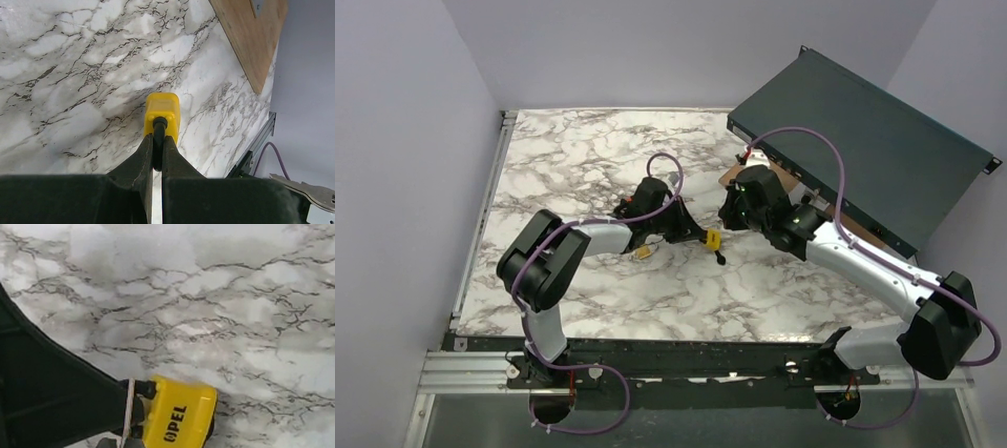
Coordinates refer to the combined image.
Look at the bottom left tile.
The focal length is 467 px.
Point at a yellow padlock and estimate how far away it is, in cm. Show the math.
Location: (178, 425)
Endpoints: (147, 415), (210, 429)
Span in the image = √((210 − 147)² + (429 − 415)²) = 65 px
True span ≈ 3.8 cm
Depth = focal length × true span ÷ span in the image = 467 × 3.8 ÷ 65 = 27.3 cm
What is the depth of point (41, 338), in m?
0.216
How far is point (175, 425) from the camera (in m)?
0.266
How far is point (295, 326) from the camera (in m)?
0.287
